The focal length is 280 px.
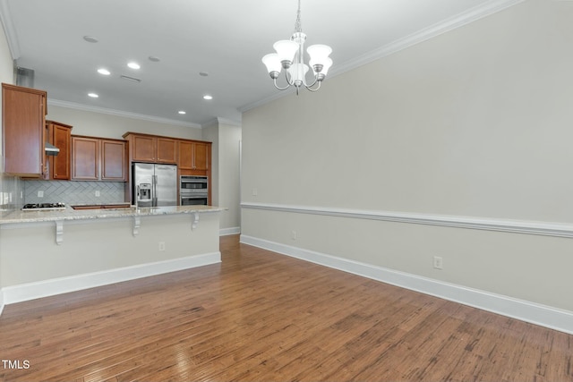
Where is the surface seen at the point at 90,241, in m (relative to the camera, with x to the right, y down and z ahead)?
(-2.33, 0.61, 3.29)

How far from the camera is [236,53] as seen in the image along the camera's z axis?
3.57 metres

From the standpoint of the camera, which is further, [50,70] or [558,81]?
[50,70]

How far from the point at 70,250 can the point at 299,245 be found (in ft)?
10.2

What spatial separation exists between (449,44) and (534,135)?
1.27 metres

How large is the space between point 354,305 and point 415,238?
1.10m

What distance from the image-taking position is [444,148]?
2.99 metres

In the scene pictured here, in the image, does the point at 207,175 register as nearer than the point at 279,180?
No

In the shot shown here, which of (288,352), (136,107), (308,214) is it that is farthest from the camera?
(136,107)

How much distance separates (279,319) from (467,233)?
2.08 meters

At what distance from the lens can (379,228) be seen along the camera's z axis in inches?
141

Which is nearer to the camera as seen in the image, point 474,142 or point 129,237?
point 474,142

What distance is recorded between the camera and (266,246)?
531 centimetres

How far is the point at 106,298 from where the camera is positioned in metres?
2.95

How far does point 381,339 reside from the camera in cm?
219

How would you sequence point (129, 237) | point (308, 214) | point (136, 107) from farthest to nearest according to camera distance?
point (136, 107) → point (308, 214) → point (129, 237)

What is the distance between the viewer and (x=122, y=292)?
3104mm

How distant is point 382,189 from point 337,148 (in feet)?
3.13

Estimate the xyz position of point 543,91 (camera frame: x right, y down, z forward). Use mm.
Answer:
(2225, -862, 2402)

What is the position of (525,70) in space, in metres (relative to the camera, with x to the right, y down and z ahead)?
(2.14, -1.09, 2.49)

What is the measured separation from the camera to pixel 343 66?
3895 millimetres

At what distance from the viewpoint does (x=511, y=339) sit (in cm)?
219

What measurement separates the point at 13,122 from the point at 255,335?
3.47 m
